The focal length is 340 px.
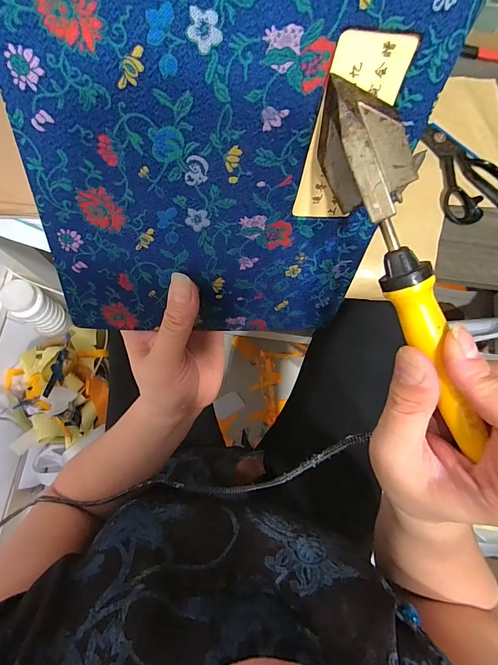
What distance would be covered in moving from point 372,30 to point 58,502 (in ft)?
1.326

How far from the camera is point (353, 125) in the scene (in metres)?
0.142

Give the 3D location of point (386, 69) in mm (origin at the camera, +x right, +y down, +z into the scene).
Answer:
(54, -106, 145)

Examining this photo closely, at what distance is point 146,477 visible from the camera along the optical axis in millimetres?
318

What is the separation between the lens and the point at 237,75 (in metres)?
0.135

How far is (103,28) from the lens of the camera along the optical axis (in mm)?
118

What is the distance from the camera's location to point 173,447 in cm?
31.0

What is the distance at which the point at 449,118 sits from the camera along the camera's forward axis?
0.537 metres

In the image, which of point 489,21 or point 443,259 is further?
point 489,21

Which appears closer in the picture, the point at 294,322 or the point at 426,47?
the point at 426,47

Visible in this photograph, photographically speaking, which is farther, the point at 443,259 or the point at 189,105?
the point at 443,259

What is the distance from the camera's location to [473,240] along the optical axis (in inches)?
19.13

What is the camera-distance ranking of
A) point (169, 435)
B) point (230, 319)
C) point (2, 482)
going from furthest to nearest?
point (2, 482), point (169, 435), point (230, 319)

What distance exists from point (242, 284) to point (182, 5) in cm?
12.8

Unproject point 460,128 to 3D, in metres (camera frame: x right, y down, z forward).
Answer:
(0.301, -0.295, 0.533)

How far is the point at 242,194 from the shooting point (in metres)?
0.170

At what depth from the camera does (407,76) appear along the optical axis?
148 mm

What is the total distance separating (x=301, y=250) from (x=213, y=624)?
0.226m

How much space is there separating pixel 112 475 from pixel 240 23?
32.7 centimetres

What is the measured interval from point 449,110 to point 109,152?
579 millimetres

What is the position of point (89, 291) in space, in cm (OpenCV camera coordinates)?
(-9.9, -2.4, 20.0)

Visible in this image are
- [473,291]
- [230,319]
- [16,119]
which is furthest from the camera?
[473,291]

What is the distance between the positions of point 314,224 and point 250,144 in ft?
0.184
